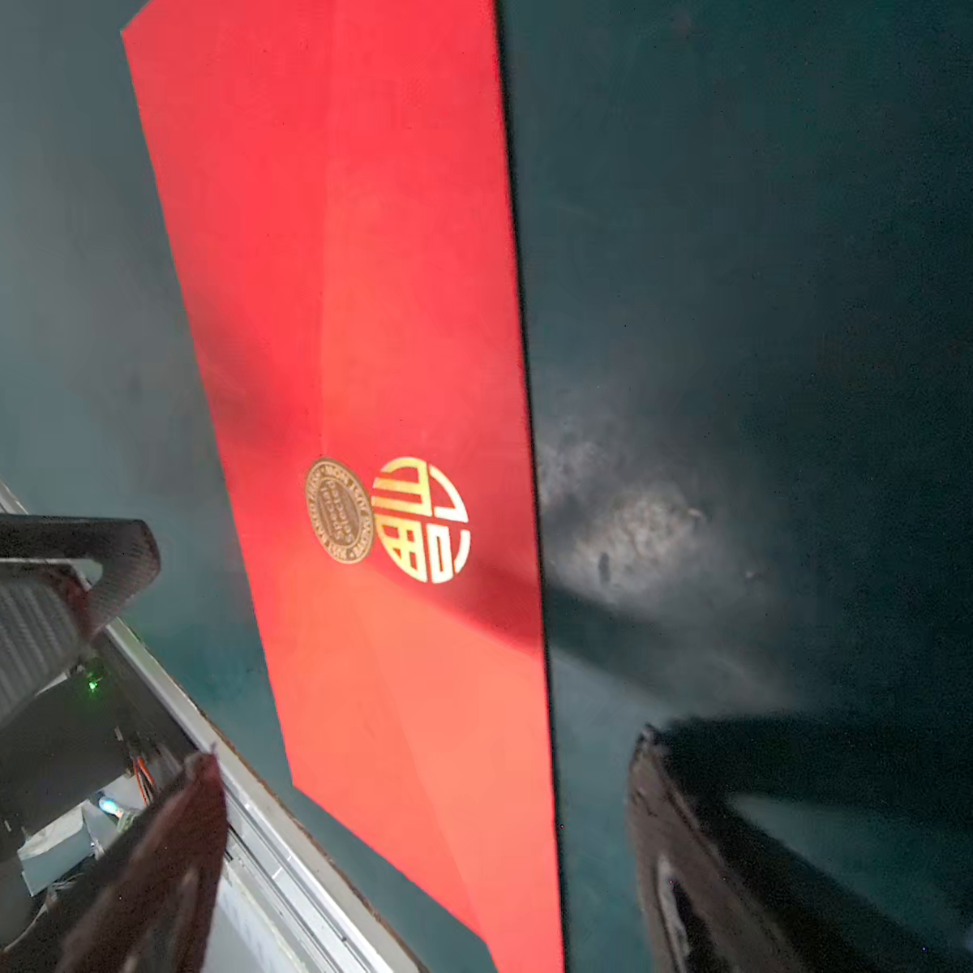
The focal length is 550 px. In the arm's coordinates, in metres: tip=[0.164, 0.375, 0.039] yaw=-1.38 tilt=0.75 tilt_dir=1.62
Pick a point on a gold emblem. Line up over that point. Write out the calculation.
Gold emblem: at (421, 519)
Spot straight below the gripper: (504, 705)
Error right in the picture ≈ -0.022 m
Error up in the picture ≈ 0.034 m
Picture right, in the arm's axes = (cos(yaw), sin(yaw)) = (cos(-1.38), sin(-1.38)) = (0.190, -0.982)
Picture up, in the arm's axes = (-sin(yaw), cos(yaw)) = (0.982, 0.190)
Move = error right * picture right + error up * picture up = -0.022 * (0.190, -0.982) + 0.034 * (0.982, 0.190) = (0.029, 0.028) m
Target = tip + move = (0.164, 0.375) + (0.029, 0.028) = (0.193, 0.403) m
Distance to move = sqrt(0.029^2 + 0.028^2) = 0.040 m
Already lined up (within 0.02 m)? 0.040 >= 0.02, so no
